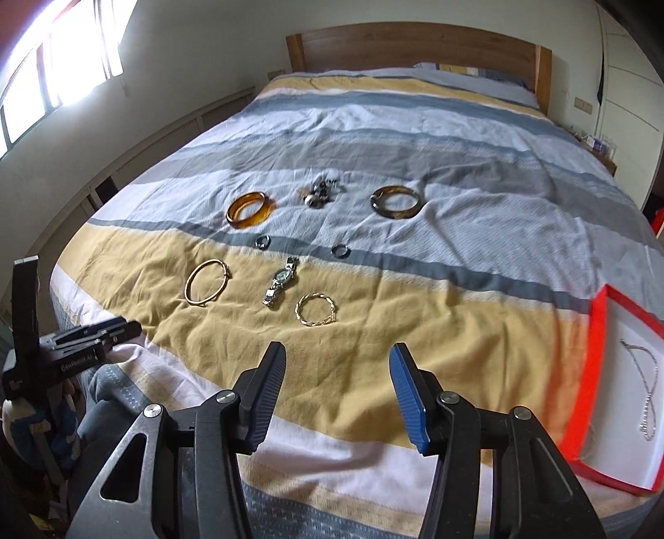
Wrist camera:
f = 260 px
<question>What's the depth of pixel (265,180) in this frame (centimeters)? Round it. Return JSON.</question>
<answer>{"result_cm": 44}</answer>
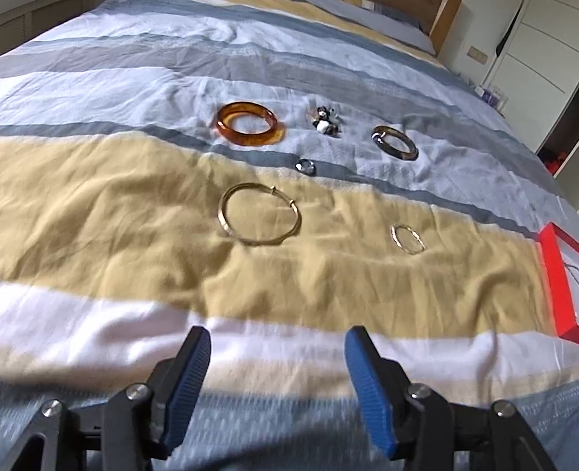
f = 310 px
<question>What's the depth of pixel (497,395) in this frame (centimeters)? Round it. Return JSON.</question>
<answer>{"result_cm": 20}</answer>
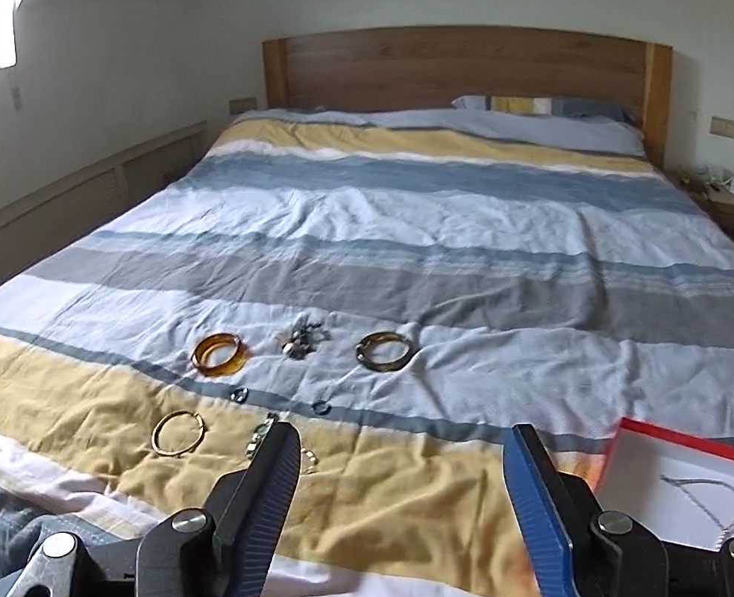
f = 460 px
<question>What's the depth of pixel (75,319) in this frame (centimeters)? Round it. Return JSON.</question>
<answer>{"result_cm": 71}</answer>
